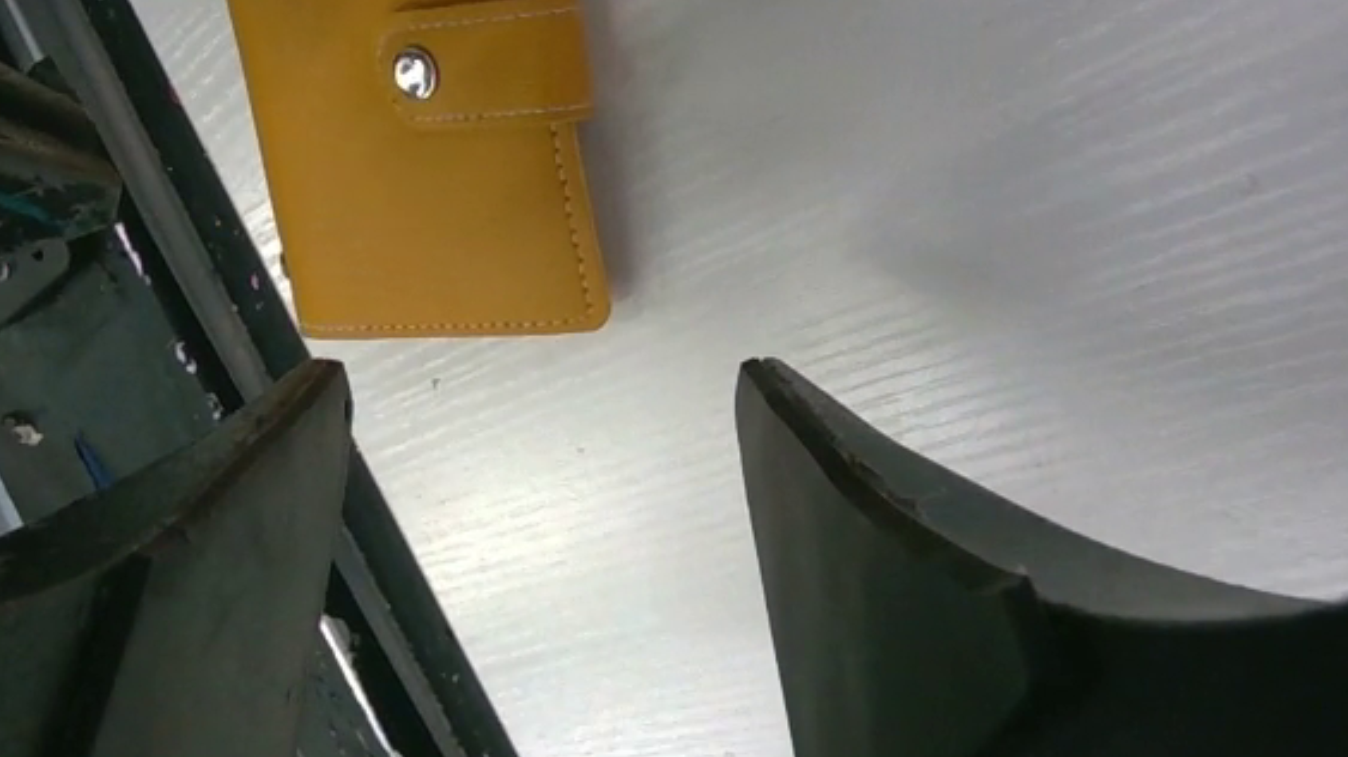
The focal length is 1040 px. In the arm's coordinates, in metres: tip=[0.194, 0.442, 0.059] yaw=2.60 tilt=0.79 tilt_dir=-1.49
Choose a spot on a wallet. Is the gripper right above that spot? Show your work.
Wallet: pixel (439, 209)
Where the gripper would land: (677, 288)
Gap right in the picture ≈ -0.044 m
Gap up in the picture ≈ 0.012 m
Picture right, in the arm's axes = (cos(yaw), sin(yaw)) = (cos(2.60), sin(2.60)) = (-0.857, 0.516)
Picture up, in the arm's axes = (-sin(yaw), cos(yaw)) = (-0.516, -0.857)
Move = gap right × picture right + gap up × picture up = -0.044 × (-0.857, 0.516) + 0.012 × (-0.516, -0.857) = (0.032, -0.033) m
New position = tip + move = (0.194, 0.442) + (0.032, -0.033) = (0.226, 0.409) m
Length of the move = √(0.032² + (-0.033)²) = 0.046 m
Lined up (within 0.02 m)? 0.046 ≥ 0.02, so no
